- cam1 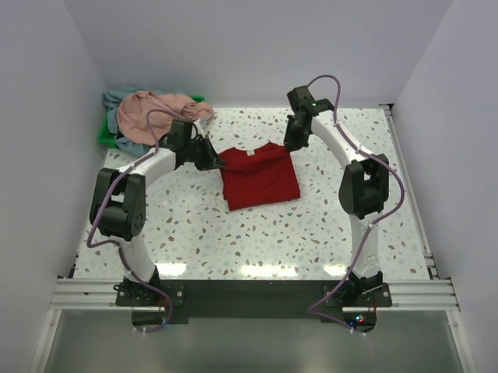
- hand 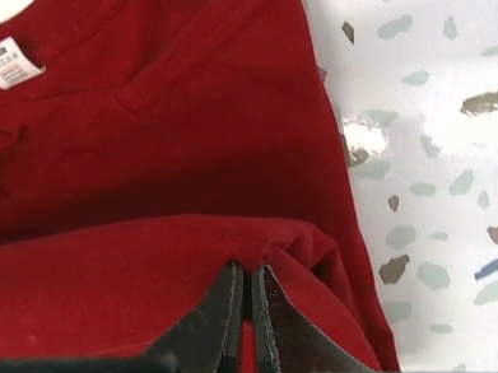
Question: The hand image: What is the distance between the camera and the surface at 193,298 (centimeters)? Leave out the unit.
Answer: 15

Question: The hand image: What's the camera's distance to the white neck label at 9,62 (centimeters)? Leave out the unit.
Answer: 24

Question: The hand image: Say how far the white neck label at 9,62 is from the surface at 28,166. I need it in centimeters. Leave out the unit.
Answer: 5

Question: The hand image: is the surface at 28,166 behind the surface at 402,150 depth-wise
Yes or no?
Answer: Yes.

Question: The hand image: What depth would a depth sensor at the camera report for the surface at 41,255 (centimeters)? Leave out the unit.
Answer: 18

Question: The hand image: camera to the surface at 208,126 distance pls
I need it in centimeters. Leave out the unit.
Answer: 23

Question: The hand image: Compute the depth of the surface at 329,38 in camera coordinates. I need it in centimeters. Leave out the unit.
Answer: 21

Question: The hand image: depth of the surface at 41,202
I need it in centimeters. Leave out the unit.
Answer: 27

